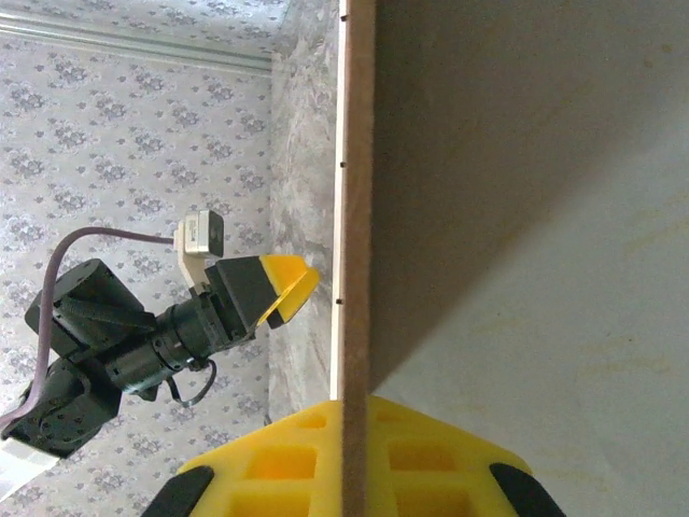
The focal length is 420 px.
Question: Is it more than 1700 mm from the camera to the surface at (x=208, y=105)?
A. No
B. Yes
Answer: A.

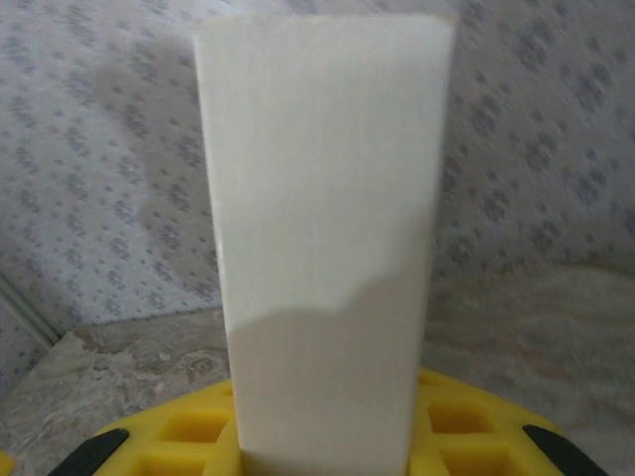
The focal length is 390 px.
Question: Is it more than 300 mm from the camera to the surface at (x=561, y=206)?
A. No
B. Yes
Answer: B.

